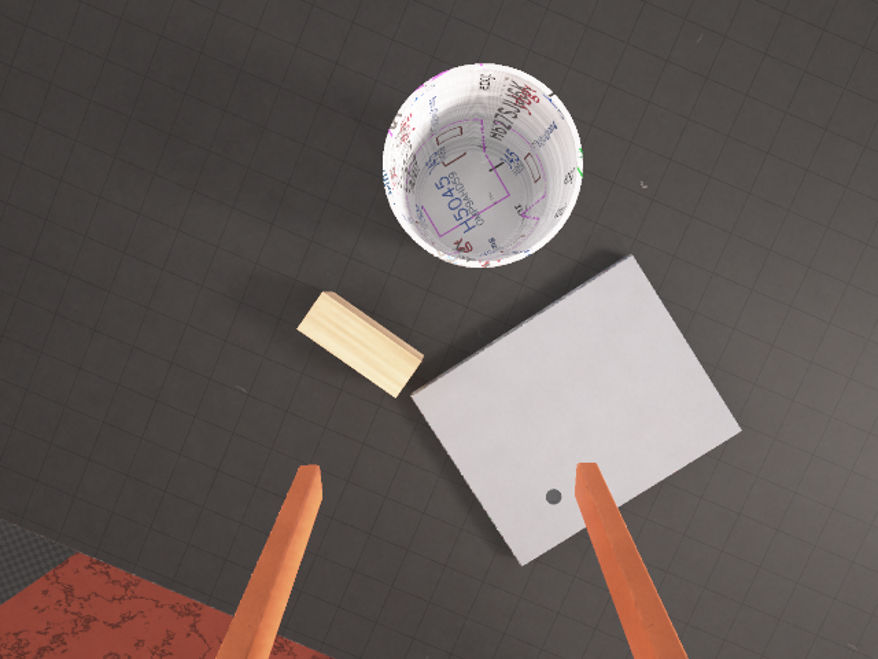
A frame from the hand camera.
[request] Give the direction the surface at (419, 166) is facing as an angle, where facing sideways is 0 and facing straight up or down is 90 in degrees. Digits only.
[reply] 9
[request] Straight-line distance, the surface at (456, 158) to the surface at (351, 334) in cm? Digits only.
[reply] 10.0
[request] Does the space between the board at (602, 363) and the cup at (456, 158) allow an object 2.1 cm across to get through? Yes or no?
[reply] Yes
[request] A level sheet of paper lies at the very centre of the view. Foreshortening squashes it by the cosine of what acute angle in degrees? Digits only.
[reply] 4
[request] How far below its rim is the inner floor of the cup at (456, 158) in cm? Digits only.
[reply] 7.5
